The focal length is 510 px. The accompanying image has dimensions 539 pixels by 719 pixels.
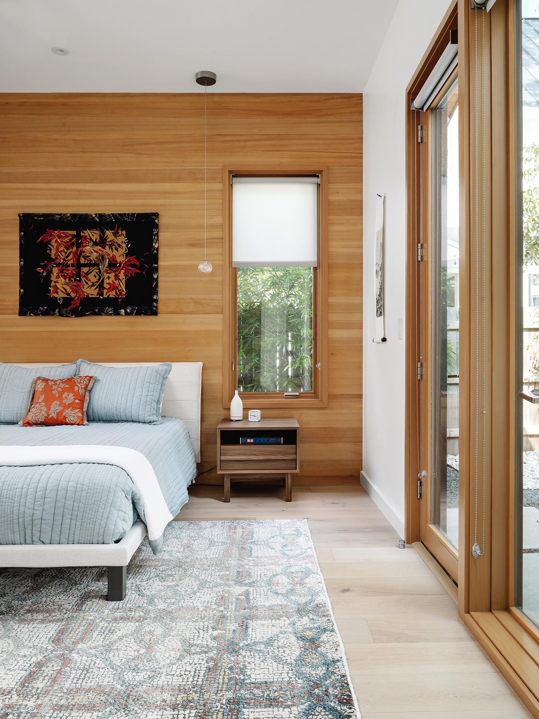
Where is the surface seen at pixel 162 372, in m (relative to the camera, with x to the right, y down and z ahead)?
(-0.73, 0.09, 3.48)

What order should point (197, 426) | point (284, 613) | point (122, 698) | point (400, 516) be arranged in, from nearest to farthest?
point (122, 698), point (284, 613), point (400, 516), point (197, 426)

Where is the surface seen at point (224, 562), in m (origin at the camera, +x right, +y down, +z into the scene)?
(-0.21, 0.98, 2.44)

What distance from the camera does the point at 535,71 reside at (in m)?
1.66

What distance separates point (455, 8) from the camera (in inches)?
76.5

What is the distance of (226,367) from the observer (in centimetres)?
384

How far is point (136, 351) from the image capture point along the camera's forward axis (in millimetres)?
3840

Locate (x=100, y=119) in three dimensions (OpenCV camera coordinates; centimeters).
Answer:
(-127, -180, 382)

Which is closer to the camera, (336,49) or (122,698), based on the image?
(122,698)

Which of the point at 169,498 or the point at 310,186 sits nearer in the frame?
the point at 169,498

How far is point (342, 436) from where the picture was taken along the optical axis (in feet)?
12.7

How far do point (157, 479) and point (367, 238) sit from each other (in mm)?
2297

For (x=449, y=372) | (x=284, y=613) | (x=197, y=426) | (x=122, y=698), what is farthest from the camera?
(x=197, y=426)

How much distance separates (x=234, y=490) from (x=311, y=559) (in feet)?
4.41

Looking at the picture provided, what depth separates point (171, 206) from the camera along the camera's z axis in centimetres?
383

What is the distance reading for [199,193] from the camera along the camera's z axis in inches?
151

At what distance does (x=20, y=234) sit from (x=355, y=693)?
145 inches

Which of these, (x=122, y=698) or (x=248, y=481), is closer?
(x=122, y=698)

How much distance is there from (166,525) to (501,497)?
1.60 m

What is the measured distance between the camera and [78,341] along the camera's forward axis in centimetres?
384

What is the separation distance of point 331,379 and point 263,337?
612mm

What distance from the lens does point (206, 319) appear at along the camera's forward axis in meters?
3.84

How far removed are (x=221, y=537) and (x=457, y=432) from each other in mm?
1368
